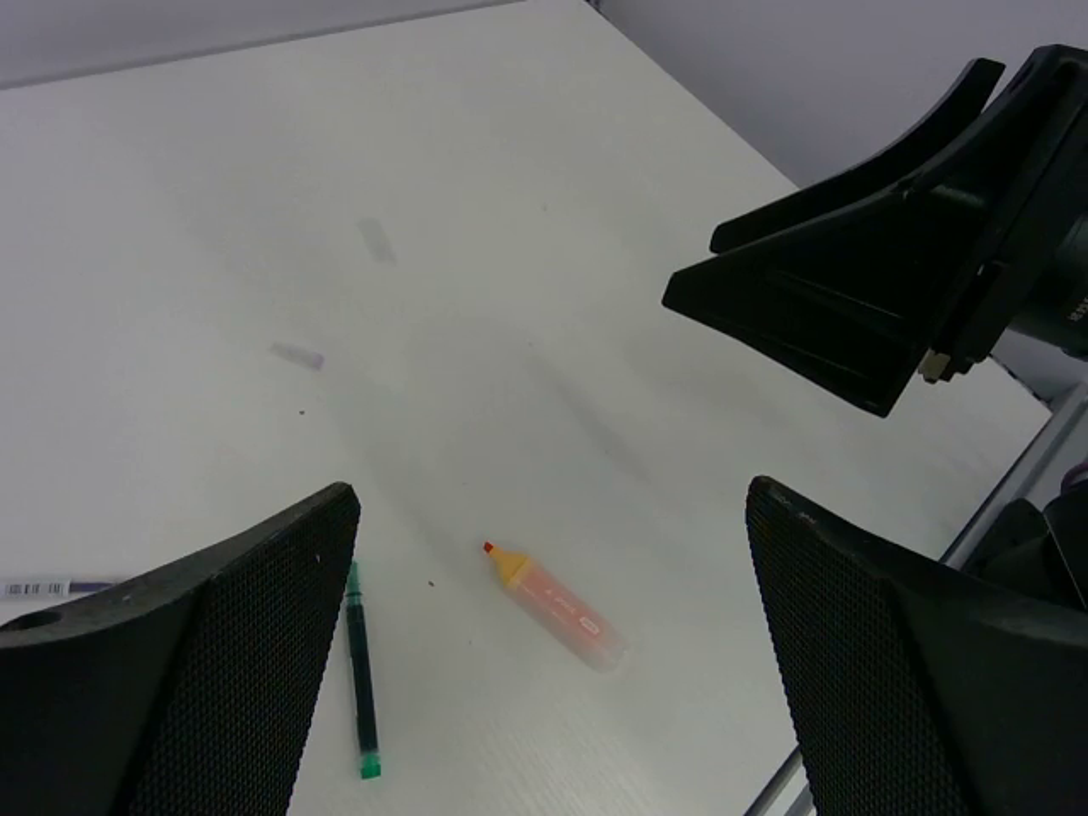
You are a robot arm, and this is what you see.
With an aperture of 1.3 cm, is the gripper wide enough for the orange pen at (534, 587)?
no

In the photo, is the dark green pen at (357, 624) right or left of the orange pen at (534, 587)?
left

